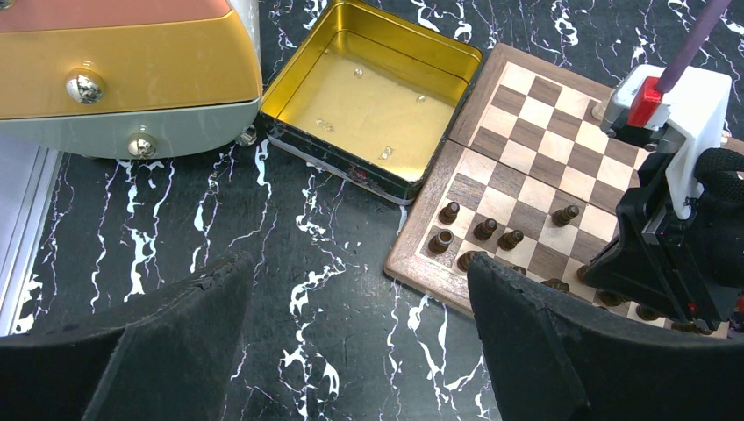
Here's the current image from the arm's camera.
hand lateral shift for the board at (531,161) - right 0.16 m
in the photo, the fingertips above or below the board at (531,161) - below
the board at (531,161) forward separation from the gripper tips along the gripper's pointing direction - 0.19 m
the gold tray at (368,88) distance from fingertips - 0.31 m
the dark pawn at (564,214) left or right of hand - right
